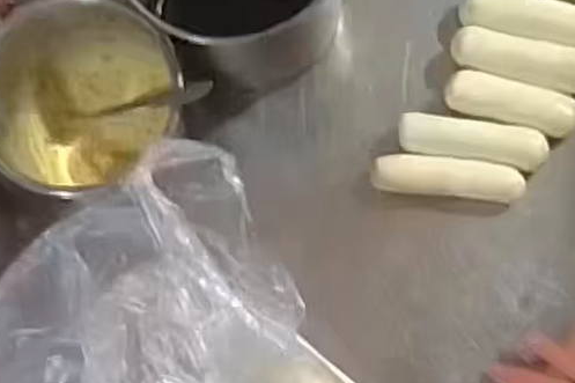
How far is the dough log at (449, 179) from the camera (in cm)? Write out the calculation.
Endpoints: (371, 172), (527, 186)
Physical size ~ 11.0 cm
Apparent size = sqrt((527 - 371)**2 + (186 - 172)**2) = 157 px
Focal length ~ 800 px
Distance = focal length * physical size / apparent size = 800 * 11.0 / 157 = 56.1 cm
